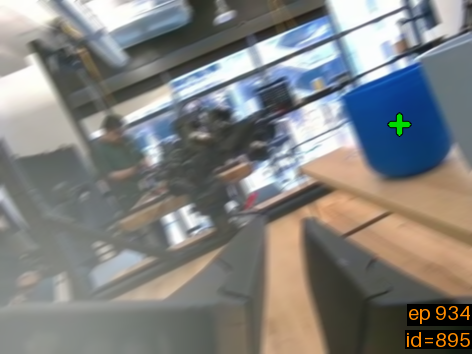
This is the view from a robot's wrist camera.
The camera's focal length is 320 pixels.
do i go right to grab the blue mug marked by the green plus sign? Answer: Yes
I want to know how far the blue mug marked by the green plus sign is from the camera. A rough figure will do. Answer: 27 cm or so.
